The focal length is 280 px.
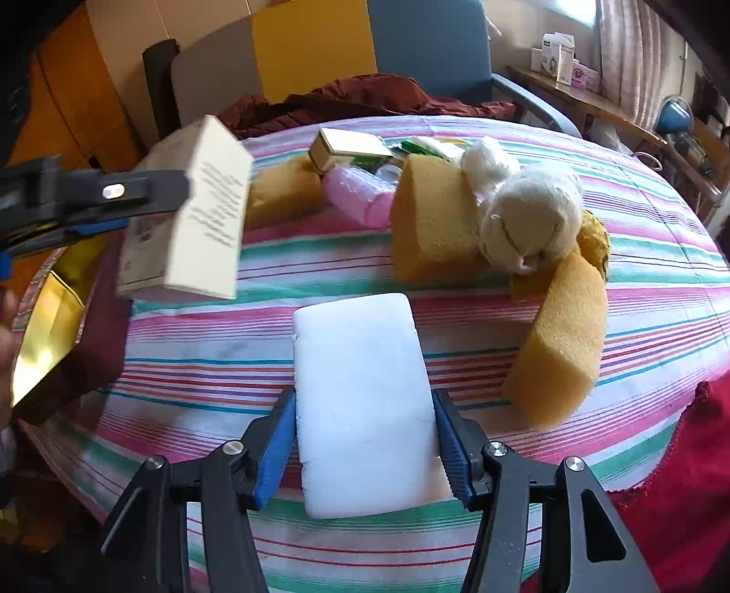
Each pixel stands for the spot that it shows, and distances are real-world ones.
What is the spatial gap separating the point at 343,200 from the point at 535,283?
0.486 ft

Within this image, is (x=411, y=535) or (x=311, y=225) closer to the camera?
(x=411, y=535)

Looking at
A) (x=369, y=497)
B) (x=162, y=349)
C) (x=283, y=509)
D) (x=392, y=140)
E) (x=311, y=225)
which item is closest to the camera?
(x=369, y=497)

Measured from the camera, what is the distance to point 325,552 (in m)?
0.100

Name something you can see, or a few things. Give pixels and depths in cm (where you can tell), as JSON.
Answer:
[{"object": "pink bottle", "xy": [361, 196], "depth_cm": 19.1}, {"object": "white plush toy", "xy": [529, 219], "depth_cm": 10.5}, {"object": "red cloth", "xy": [685, 479]}, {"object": "gold open box", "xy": [46, 329]}, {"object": "white foam block", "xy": [365, 406], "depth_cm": 10.9}, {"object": "striped tablecloth", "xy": [228, 356], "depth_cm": 16.3}]

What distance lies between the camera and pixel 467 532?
3.86 inches

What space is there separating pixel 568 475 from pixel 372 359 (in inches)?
3.52

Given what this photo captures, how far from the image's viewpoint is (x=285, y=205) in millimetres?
213

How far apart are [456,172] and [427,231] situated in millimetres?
59

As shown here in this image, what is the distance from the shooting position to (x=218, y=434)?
136mm

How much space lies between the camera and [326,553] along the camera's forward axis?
0.326 ft

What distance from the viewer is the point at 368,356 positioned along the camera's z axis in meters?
0.120

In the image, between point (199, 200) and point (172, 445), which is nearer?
point (199, 200)

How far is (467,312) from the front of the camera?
0.532 ft

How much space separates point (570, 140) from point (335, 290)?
18.57 inches

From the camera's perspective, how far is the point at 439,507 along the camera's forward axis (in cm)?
10.8

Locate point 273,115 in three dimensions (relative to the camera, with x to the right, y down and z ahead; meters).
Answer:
(-0.188, -0.427, 0.452)

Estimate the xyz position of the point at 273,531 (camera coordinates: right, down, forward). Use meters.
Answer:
(-0.046, 0.107, 0.106)
